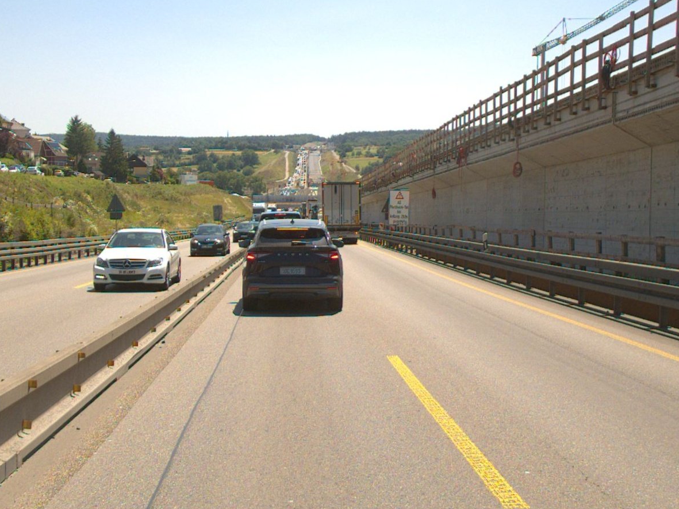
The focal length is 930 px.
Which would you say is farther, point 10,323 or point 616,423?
point 10,323

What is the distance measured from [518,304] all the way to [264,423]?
11.4 meters

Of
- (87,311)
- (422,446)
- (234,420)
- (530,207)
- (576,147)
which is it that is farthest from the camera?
(530,207)

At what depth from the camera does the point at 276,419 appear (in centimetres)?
731

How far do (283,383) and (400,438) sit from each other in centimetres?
248

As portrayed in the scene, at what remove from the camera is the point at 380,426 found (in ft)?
23.4

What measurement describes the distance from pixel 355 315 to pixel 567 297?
5.97m

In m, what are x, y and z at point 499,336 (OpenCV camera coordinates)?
(2.17, 1.06, 12.74)

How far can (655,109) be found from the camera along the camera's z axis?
2107 centimetres

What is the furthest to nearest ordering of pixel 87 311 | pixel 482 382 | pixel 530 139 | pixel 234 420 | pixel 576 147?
pixel 530 139 → pixel 576 147 → pixel 87 311 → pixel 482 382 → pixel 234 420

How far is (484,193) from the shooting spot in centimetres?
4456

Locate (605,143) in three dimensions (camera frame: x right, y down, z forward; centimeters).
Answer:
(742, -297, 2622)

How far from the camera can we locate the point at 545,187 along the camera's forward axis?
3384 cm

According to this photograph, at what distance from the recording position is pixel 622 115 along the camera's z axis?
23136 millimetres

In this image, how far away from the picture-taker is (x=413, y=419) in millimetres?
7331

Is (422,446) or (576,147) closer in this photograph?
(422,446)

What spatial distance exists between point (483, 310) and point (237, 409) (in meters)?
9.64

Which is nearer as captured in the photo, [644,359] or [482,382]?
[482,382]

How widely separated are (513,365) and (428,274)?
16.9 meters

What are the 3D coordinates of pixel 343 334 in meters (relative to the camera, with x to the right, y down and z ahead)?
(0.06, 1.06, 13.09)

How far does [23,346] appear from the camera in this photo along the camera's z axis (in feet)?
38.9

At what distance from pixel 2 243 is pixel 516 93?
18.5 meters

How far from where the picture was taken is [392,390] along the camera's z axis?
8682 millimetres
